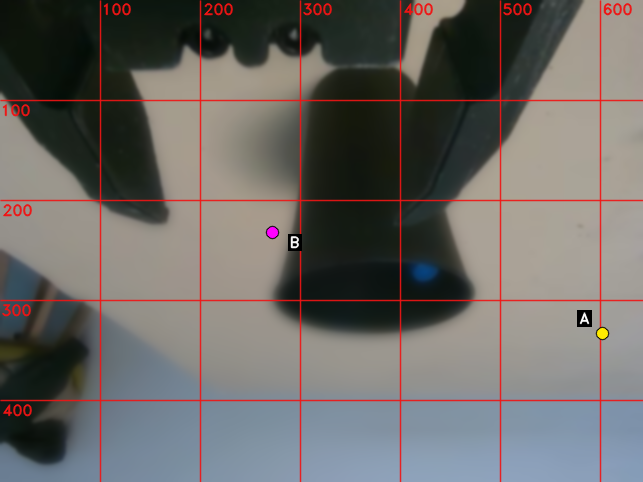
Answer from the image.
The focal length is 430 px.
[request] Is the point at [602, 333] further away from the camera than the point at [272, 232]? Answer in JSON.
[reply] {"result": true}
